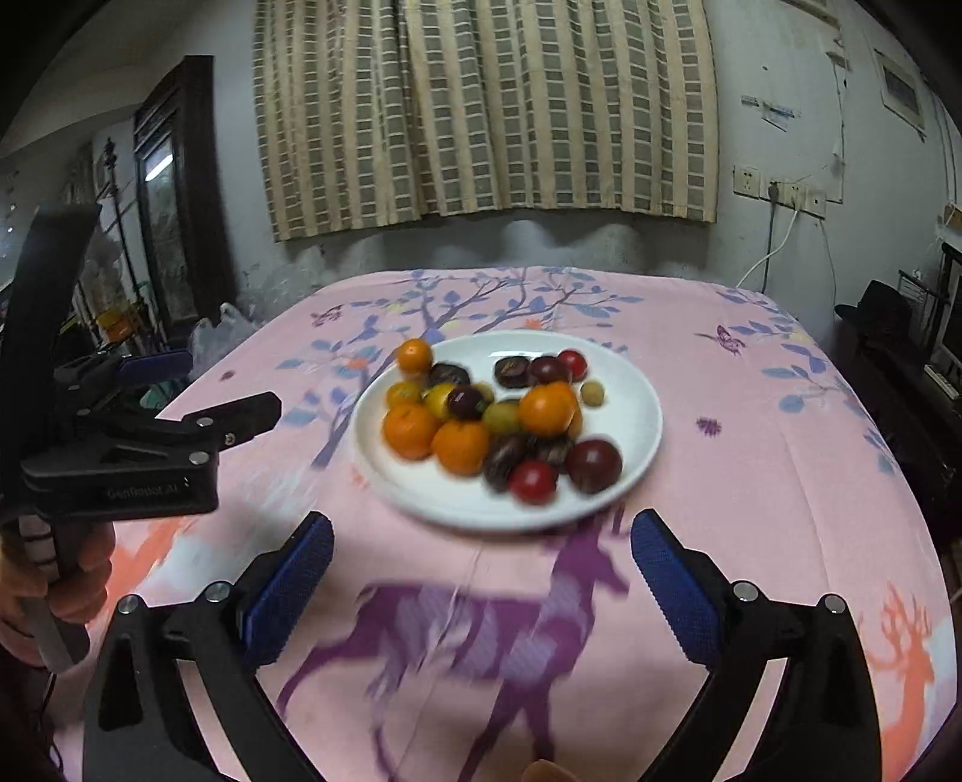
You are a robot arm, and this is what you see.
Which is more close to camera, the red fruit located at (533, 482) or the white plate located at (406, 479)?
The red fruit is nearer the lens.
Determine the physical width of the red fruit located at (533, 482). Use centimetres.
I'd estimate 3.0 centimetres.
